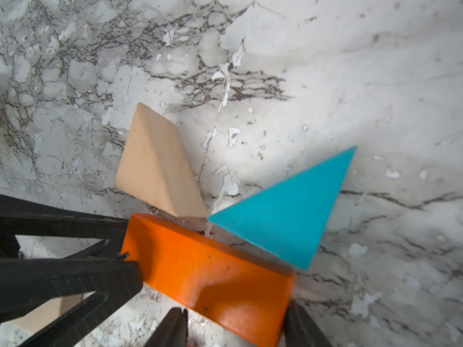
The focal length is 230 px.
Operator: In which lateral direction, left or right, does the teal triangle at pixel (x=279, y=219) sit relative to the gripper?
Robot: My answer: right.
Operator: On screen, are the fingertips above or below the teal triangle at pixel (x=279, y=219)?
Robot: The fingertips appear below the teal triangle at pixel (x=279, y=219) in the photo.
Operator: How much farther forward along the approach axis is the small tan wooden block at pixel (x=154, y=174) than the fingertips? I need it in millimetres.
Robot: That'd be 31 mm.
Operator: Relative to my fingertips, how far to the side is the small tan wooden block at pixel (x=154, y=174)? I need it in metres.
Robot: Should be 0.033 m left.
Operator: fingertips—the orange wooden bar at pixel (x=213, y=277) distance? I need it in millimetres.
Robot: About 19 mm.
